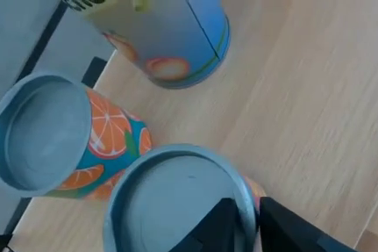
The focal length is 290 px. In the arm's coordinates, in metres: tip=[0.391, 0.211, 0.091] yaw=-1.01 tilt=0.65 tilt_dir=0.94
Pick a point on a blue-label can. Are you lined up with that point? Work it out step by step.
Blue-label can: pixel (177, 39)
Spot straight below the gripper: (245, 210)
Error right in the image ≈ -0.030 m
Error up in the image ≈ 0.080 m
Image right, in the arm's axes = (cos(yaw), sin(yaw)) = (cos(-1.01), sin(-1.01)) = (0.532, -0.847)
Image up, in the arm's axes = (-sin(yaw), cos(yaw)) = (0.847, 0.532)
Move = error right × image right + error up × image up = -0.030 × (0.532, -0.847) + 0.080 × (0.847, 0.532) = (0.052, 0.068) m
Goal = tip + move = (0.391, 0.211) + (0.052, 0.068) = (0.443, 0.279) m
Distance to move = √(0.052² + 0.068²) = 0.086 m
Lined up (within 0.02 m)? 0.086 ≥ 0.02, so no
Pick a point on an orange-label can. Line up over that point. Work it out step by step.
Orange-label can: pixel (51, 141)
Spot straight below the gripper: (245, 210)
Error right in the image ≈ -0.085 m
Error up in the image ≈ 0.031 m
Image right, in the arm's axes = (cos(yaw), sin(yaw)) = (cos(-1.01), sin(-1.01)) = (0.532, -0.847)
Image up, in the arm's axes = (-sin(yaw), cos(yaw)) = (0.847, 0.532)
Move = error right × image right + error up × image up = -0.085 × (0.532, -0.847) + 0.031 × (0.847, 0.532) = (-0.019, 0.088) m
Goal = tip + move = (0.391, 0.211) + (-0.019, 0.088) = (0.372, 0.299) m
Distance to move = √((-0.019)² + 0.088²) = 0.090 m
Lined up before moving (within 0.02 m)? 0.090 ≥ 0.02, so no
